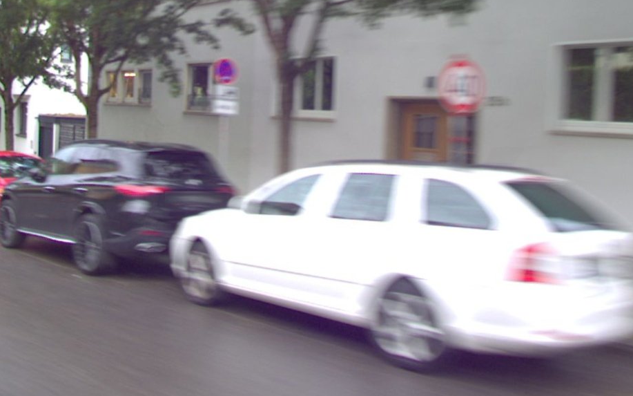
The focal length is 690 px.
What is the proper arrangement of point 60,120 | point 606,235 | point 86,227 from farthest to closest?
point 60,120, point 86,227, point 606,235

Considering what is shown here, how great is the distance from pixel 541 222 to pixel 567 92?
707 cm

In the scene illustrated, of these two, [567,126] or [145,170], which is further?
[567,126]

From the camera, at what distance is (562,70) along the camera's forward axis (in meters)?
10.9

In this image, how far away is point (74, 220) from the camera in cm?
880

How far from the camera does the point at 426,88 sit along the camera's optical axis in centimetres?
1267

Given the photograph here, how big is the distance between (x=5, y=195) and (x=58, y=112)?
19191mm

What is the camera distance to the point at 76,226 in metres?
8.56

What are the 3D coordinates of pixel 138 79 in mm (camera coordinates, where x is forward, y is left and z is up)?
(24347, 6477, 4172)

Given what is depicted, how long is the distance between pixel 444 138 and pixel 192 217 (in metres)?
6.98

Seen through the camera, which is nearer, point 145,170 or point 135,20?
point 145,170

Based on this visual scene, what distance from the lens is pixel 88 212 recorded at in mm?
8494

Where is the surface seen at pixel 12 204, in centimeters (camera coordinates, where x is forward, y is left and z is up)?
(1021, 462, -11)

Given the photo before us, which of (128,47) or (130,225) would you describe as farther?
(128,47)

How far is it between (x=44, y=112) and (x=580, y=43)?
918 inches

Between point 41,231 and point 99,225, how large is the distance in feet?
6.45

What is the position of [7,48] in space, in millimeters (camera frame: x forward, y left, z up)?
(19210, 9024, 4235)

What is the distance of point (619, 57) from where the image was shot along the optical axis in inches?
502

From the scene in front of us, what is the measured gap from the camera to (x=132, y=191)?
7664 mm

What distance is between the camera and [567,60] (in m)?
10.9

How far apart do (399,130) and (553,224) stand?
9.08 m

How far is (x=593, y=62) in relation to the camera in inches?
504

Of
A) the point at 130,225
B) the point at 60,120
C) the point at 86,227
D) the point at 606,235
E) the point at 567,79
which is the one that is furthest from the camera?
the point at 60,120
